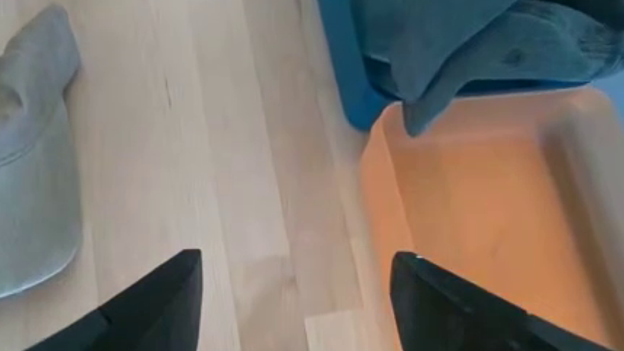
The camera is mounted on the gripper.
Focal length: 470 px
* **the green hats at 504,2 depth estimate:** 27.5 centimetres
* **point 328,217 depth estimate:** 36.8 centimetres
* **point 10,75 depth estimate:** 27.3 centimetres
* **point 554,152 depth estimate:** 42.4 centimetres
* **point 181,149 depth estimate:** 35.8 centimetres
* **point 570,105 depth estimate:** 39.6 centimetres
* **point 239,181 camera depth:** 36.0 centimetres
